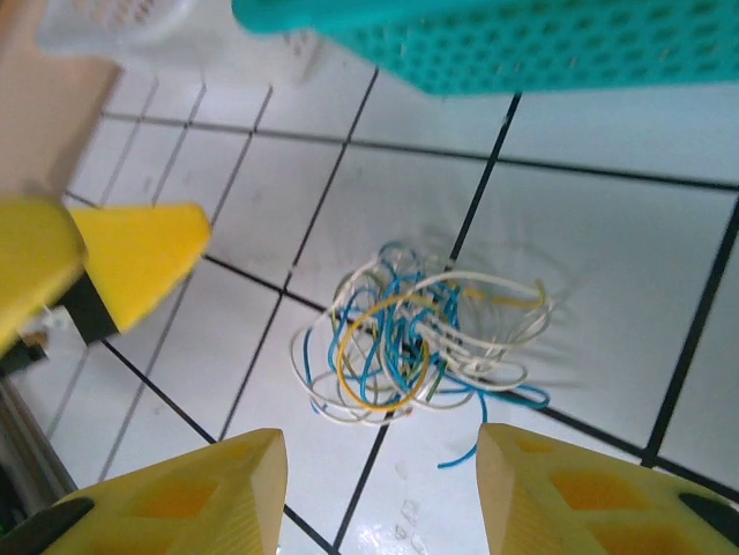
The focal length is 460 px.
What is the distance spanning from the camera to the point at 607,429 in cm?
16.3

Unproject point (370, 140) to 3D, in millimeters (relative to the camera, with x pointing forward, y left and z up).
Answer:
(271, -1, 84)

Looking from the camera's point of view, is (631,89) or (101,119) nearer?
(631,89)

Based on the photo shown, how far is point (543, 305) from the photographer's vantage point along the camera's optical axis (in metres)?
0.188

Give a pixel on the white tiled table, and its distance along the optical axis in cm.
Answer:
[601, 289], 17.8 cm

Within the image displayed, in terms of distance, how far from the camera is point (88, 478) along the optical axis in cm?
34.0

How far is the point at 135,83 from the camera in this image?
500 mm

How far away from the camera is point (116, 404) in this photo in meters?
0.346

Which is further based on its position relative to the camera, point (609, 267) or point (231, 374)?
point (231, 374)

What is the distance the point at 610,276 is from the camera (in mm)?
177

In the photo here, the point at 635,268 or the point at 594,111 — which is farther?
the point at 594,111

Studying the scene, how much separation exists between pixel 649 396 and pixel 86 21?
487 millimetres

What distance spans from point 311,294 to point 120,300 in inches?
4.00

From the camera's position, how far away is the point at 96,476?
33.4 centimetres

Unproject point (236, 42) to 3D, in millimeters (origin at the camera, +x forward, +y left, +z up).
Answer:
(263, 77, 140)

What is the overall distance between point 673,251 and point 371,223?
0.466 feet

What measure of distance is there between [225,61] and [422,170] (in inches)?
5.94

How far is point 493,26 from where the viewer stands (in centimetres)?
15.7

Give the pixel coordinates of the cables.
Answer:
[416, 335]
